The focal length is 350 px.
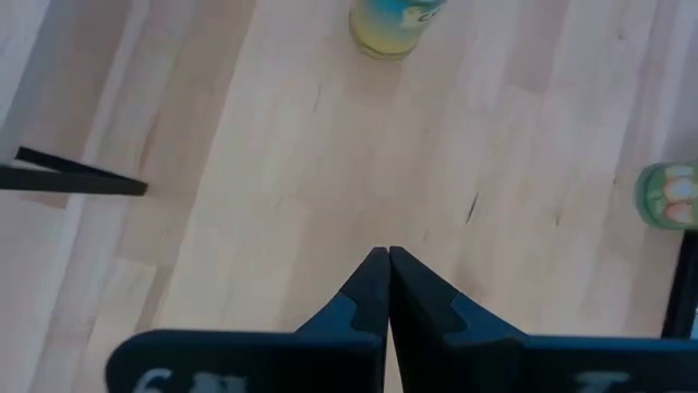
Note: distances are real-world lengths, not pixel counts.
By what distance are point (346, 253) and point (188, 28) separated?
0.235 meters

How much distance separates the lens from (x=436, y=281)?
8.0 cm

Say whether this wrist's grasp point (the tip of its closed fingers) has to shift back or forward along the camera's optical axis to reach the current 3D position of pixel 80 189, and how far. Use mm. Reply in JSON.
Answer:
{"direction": "forward", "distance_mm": 93}

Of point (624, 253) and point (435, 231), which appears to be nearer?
point (435, 231)

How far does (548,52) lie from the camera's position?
0.343 m

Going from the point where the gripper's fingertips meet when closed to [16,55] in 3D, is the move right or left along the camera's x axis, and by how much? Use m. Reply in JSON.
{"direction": "left", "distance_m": 0.151}

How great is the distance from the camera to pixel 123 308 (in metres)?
0.287

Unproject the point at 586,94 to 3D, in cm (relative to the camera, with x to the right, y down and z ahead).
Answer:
(23.3, -10.5, 34.8)

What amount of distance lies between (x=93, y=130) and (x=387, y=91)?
250 millimetres

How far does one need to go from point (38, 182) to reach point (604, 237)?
17.52 inches

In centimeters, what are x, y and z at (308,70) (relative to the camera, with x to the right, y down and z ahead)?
(-3.9, -11.4, 31.1)

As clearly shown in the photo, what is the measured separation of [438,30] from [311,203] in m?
0.200

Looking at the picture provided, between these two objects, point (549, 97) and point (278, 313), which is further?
point (549, 97)

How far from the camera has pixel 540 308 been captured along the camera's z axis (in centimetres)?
33.7

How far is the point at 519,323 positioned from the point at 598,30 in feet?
0.990

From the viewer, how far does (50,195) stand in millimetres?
281

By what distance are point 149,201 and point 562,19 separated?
0.420m

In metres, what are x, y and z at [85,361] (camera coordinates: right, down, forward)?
(-0.215, 0.131, 0.282)

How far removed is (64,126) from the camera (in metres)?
0.283

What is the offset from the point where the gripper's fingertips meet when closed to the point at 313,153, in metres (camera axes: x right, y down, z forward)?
(-0.044, -0.060, 0.201)

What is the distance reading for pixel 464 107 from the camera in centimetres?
33.0

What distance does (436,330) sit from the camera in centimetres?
6.1

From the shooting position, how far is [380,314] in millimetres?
64

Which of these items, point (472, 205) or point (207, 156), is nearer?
point (207, 156)

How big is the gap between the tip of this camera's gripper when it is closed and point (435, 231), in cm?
22.5
